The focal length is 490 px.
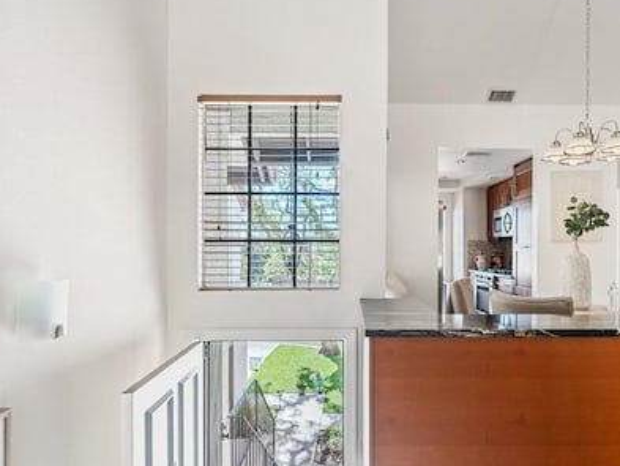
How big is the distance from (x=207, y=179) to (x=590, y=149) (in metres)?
2.46

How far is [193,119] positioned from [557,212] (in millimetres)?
4065

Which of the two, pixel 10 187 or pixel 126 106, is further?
pixel 126 106

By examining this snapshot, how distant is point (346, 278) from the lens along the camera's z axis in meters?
2.84

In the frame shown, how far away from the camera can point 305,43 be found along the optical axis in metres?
2.91

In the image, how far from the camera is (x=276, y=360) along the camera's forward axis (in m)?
3.46

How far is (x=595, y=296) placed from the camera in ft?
17.3

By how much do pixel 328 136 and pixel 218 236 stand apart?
90 centimetres

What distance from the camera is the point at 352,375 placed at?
276 cm

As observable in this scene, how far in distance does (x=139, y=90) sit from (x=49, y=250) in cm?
113

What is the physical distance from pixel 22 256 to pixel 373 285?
5.87ft

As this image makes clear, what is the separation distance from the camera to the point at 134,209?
2.45 meters

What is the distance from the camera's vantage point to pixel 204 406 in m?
2.74

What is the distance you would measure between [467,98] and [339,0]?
2.62m

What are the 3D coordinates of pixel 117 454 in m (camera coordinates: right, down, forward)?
(-0.80, 0.93, 2.07)

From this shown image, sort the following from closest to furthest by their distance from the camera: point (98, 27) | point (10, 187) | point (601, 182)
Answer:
point (10, 187)
point (98, 27)
point (601, 182)

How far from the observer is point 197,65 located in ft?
9.77

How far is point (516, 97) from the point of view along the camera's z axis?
498 cm

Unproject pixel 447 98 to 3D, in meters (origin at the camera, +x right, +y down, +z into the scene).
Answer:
(1.45, -1.40, 5.08)

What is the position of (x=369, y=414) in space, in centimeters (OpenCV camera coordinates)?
(22, 67, 175)

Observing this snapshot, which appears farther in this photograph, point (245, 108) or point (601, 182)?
point (601, 182)

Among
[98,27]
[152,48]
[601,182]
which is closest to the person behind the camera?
[98,27]

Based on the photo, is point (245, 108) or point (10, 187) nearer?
point (10, 187)
